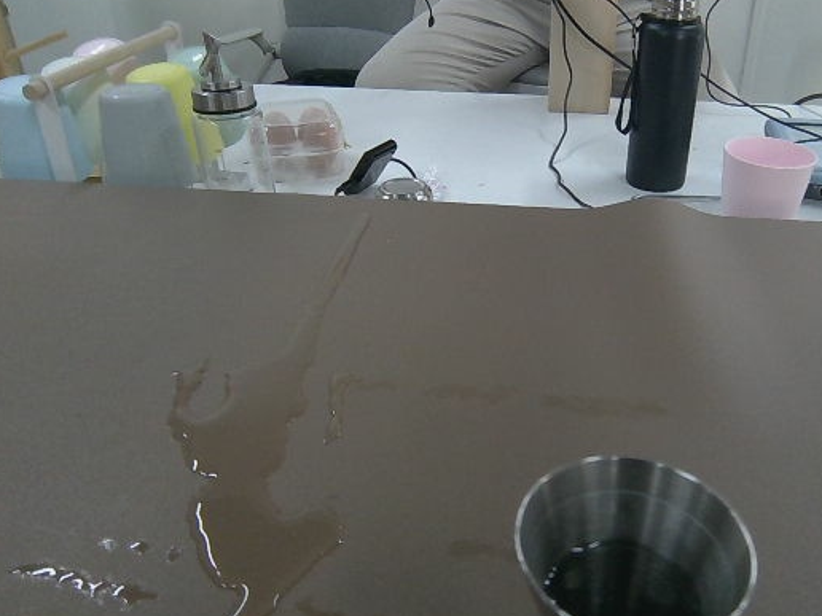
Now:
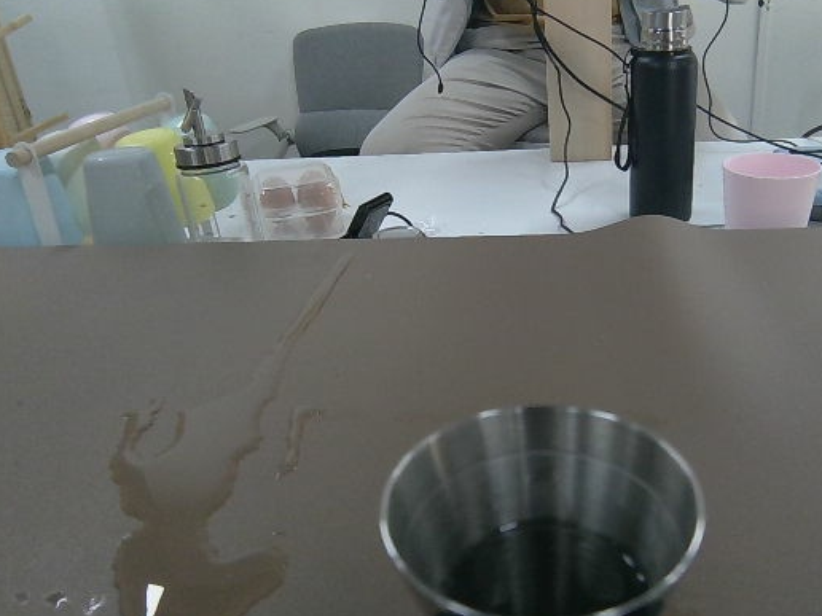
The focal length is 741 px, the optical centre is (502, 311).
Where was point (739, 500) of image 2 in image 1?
[733, 488]
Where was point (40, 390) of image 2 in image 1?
[87, 340]
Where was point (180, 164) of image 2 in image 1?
[197, 108]
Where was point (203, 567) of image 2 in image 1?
[268, 524]
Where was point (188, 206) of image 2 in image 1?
[202, 148]
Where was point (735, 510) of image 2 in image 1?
[729, 497]
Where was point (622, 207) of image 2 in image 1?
[618, 168]
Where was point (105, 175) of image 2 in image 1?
[121, 114]
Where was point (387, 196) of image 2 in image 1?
[392, 143]
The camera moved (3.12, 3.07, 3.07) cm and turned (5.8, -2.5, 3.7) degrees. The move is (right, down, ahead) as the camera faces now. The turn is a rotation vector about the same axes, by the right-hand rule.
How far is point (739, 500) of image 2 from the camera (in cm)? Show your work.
Match in image 1: (733, 488)
Lens distortion: small
Corrected for the turn = (733, 488) rotated by (-5.8, 2.5, -3.7) degrees = (790, 556)
Shift in y = 556 - 500 = 56 px
Pixels from centre = 556 - 311 = 245 px
Depth = (focal length * move down - pixels from centre * move ahead) / shift = (741 * 3.07 - 245 * 3.07) / 56 = (2274.87 - 752.15) / 56 = 1522.72 / 56 = 27.2 cm
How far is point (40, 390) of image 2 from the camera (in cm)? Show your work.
Match in image 1: (87, 340)
Lens distortion: small
Corrected for the turn = (87, 340) rotated by (-5.8, 2.5, -3.7) degrees = (129, 440)
Shift in x = 129 - 40 = 89 px
Pixels from centre = 129 - 502 = -373 px
Depth = (focal length * move right - pixels from centre * move ahead) / shift = (741 * 3.12 - (-373) * 3.07) / 89 = (2311.92 - (-1145.11)) / 89 = 3457.03 / 89 = 38.8 cm
